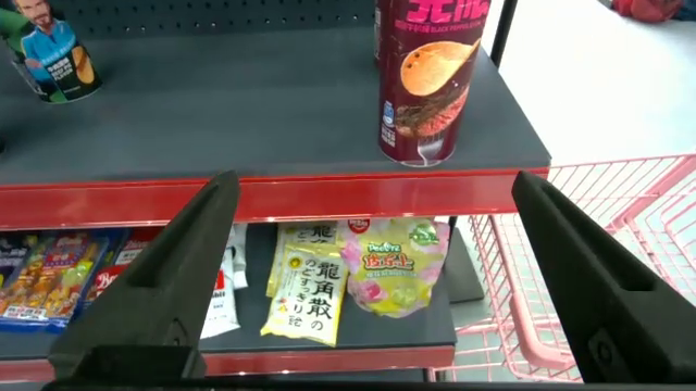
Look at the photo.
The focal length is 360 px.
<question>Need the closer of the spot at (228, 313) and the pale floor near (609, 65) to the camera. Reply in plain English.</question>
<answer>Weighing the spot at (228, 313) against the pale floor near (609, 65) for camera distance, the nearer is the spot at (228, 313).</answer>
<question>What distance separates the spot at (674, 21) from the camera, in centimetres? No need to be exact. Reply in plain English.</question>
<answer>Seen from the camera, the spot at (674, 21) lies at a depth of 256 centimetres.</answer>
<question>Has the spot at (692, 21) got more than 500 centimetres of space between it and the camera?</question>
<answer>no</answer>
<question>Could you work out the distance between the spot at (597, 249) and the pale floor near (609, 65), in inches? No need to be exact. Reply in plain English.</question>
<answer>Between the spot at (597, 249) and the pale floor near (609, 65), the distance is 113 inches.</answer>
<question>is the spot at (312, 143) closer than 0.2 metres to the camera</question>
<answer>no</answer>
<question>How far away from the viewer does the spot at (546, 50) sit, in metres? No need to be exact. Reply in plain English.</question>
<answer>The depth of the spot at (546, 50) is 2.38 metres.</answer>
